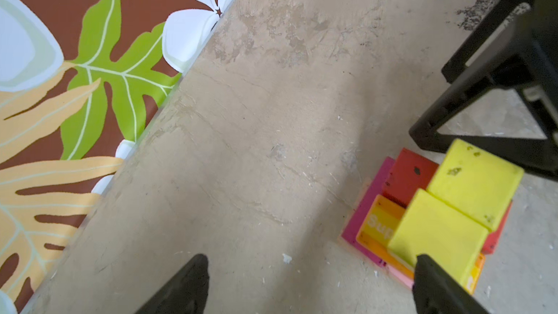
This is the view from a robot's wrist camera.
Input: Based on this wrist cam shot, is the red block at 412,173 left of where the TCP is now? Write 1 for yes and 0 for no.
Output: 0
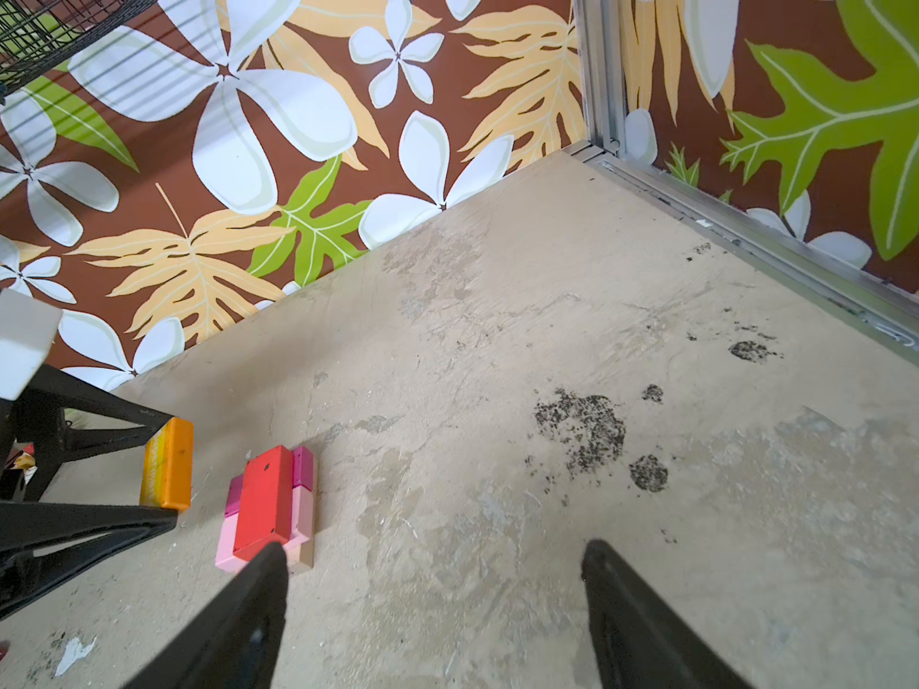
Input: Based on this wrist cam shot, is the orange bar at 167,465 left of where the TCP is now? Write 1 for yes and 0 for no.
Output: 1
